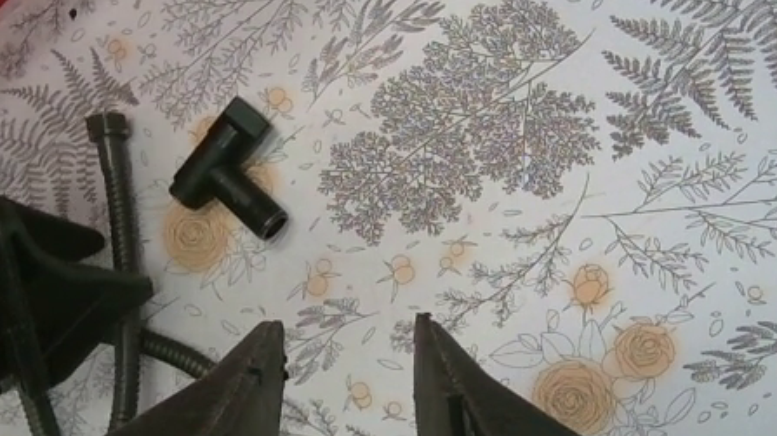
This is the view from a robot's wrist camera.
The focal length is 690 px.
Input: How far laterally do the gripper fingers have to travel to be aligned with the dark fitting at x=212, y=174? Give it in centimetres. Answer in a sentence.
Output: Laterally, the dark fitting at x=212, y=174 lies away from the gripper tips by 7.5 centimeters left.
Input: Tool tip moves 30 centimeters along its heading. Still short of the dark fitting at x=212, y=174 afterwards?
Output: No.
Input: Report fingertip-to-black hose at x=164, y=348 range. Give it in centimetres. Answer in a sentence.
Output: Measured from the fingertips, the black hose at x=164, y=348 is 25.9 centimeters away.
